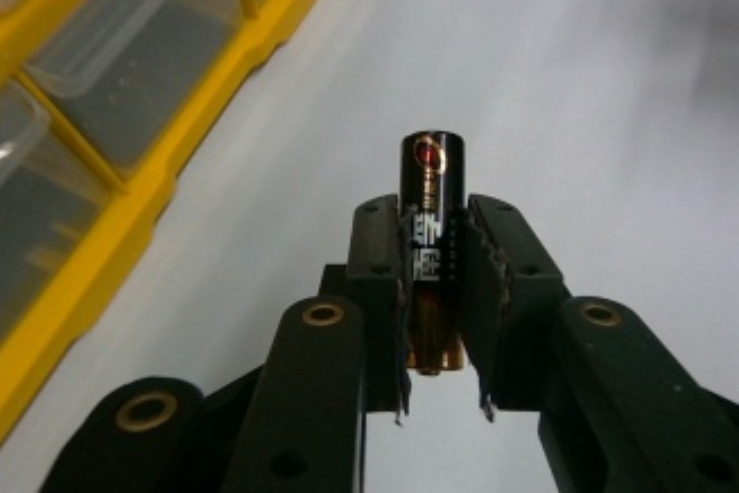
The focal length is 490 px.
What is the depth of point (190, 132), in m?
0.243
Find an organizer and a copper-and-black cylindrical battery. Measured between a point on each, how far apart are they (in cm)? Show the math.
Organizer: pixel (91, 57), depth ≈ 16.5 cm
Copper-and-black cylindrical battery: pixel (430, 159), depth ≈ 10.3 cm
Difference across the image ≈ 11.7 cm
Depth difference = 16.5 - 10.3 = 6.2 cm
Distance = sqrt(difference across the image^2 + depth difference^2) = sqrt(11.7^2 + 6.2^2) = 13.2 cm
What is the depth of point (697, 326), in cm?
23.9
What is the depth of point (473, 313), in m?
0.093
